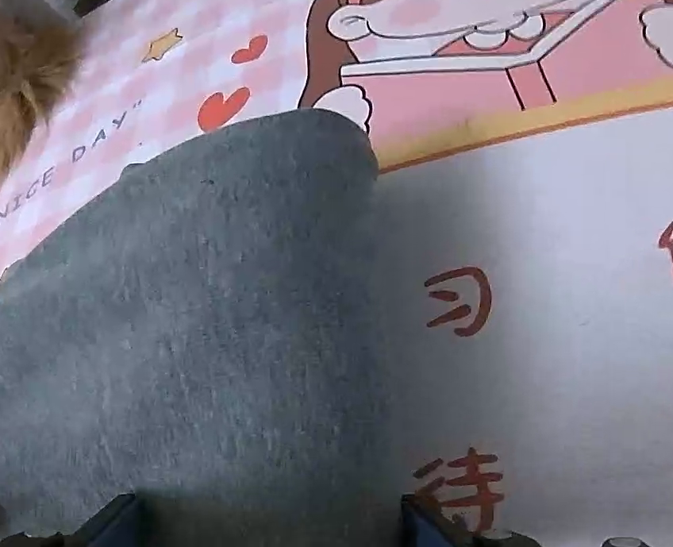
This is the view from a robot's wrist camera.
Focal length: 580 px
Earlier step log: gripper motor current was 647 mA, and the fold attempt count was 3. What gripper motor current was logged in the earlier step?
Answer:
The logged gripper motor current was 647 mA.
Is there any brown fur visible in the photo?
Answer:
Yes, there is.
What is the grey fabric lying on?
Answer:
A printed mat
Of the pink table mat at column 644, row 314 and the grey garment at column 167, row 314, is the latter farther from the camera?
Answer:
no
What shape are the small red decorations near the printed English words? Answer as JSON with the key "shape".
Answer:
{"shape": "heart"}
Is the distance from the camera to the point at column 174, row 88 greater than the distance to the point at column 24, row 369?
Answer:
yes
